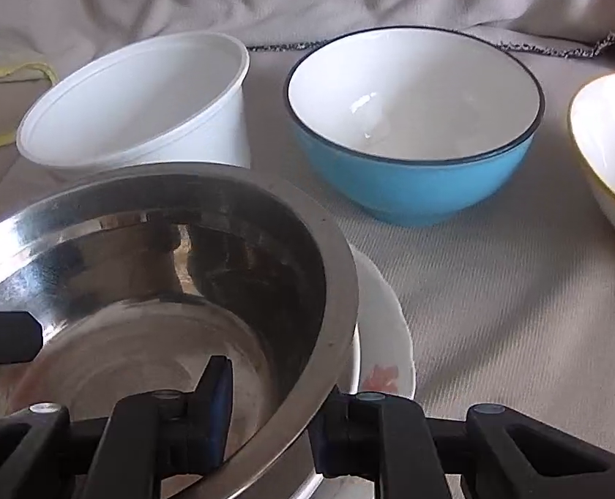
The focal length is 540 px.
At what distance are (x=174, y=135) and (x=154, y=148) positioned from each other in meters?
0.011

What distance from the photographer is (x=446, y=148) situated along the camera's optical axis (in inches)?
13.07

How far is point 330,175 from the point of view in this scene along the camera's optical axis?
0.906 ft

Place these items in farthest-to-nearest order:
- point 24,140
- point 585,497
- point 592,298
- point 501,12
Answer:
point 501,12 → point 24,140 → point 592,298 → point 585,497

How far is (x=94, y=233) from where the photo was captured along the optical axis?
0.631 feet

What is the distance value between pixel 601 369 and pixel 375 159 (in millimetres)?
148

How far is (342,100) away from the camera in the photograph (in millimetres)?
321

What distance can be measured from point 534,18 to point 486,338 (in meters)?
0.349

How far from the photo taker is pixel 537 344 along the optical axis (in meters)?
0.247

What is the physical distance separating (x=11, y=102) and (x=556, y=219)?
0.530 metres

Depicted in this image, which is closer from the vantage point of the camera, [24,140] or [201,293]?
[201,293]

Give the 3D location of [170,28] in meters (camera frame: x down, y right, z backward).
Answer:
(-0.228, -0.139, -0.522)

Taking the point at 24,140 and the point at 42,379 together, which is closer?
the point at 42,379

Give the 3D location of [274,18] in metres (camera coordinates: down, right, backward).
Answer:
(-0.219, -0.028, -0.489)

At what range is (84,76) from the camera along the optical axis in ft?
1.116

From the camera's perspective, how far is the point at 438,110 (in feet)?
1.076

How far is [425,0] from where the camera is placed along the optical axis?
1.477 feet

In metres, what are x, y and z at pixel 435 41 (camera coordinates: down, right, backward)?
(-0.130, 0.083, -0.323)

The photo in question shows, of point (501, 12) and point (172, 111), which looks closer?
point (172, 111)

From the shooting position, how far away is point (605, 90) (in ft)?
0.915

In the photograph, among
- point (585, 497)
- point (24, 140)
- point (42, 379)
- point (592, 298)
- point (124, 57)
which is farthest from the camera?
point (124, 57)

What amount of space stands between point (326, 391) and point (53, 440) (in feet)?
0.179
